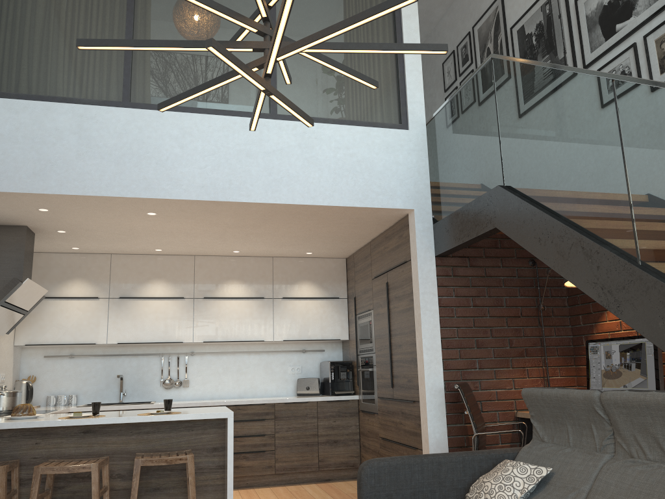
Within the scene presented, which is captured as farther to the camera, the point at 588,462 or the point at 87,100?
the point at 87,100

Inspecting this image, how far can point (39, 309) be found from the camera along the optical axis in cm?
581

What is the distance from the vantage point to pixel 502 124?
3841mm

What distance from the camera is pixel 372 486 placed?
2925mm

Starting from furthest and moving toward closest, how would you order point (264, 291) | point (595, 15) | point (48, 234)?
point (264, 291), point (48, 234), point (595, 15)

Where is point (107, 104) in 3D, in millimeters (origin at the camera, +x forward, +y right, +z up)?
(4340, -1696, 1089)

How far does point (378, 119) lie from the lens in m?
4.92

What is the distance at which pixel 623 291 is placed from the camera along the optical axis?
2688 millimetres

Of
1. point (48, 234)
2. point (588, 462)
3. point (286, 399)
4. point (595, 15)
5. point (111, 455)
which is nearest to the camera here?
point (588, 462)

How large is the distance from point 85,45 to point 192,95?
38 cm

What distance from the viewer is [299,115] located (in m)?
2.02

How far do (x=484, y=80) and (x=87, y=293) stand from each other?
4.39 meters

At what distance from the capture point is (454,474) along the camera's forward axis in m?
3.04

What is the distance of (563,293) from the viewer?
496 centimetres

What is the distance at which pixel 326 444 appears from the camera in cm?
597

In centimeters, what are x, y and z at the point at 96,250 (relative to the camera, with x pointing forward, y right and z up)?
(592, -243, -1)

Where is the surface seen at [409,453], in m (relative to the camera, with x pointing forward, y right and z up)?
(4.75, 0.63, -1.68)

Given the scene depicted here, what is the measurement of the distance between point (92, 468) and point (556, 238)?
308 cm

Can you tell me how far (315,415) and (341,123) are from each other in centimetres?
305

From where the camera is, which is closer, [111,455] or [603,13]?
[111,455]

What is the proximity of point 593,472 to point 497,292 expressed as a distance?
2.34m

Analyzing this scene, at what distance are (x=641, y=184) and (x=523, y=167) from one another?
0.99 metres
